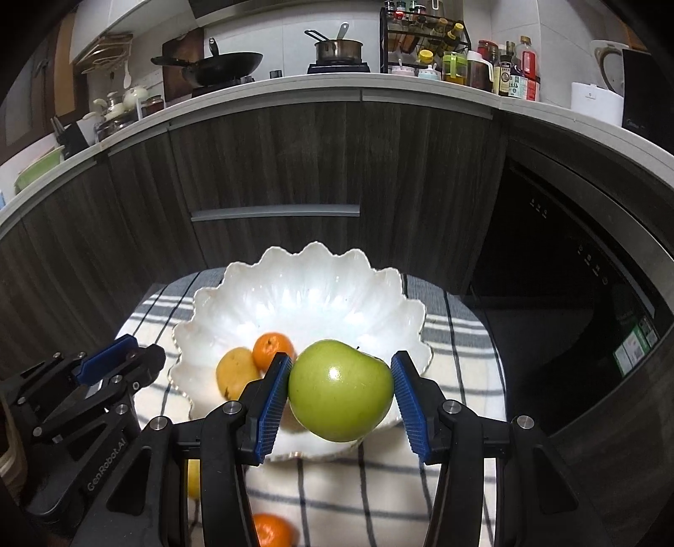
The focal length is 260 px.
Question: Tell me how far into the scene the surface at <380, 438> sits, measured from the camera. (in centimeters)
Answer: 23.6

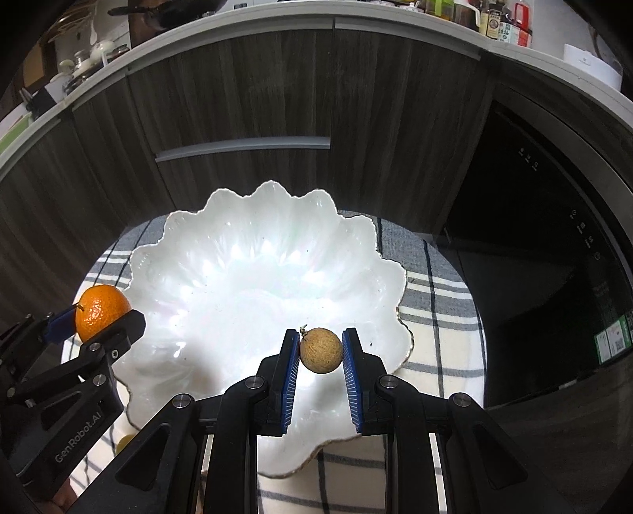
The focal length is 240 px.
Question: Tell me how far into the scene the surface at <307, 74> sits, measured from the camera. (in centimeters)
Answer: 43.8

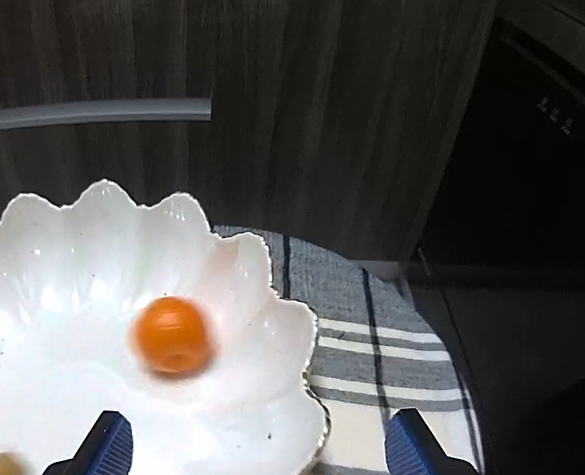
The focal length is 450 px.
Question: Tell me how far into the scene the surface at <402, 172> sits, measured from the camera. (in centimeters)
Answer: 80.6

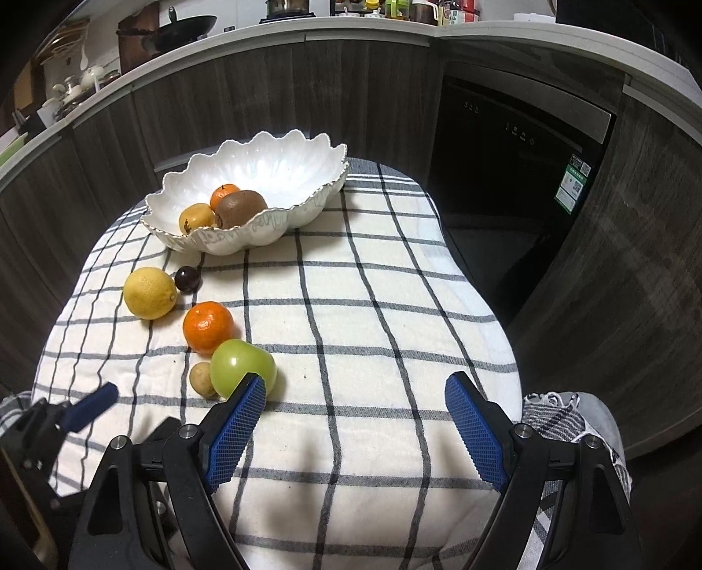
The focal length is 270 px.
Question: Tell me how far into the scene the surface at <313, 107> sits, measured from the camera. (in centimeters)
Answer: 69.8

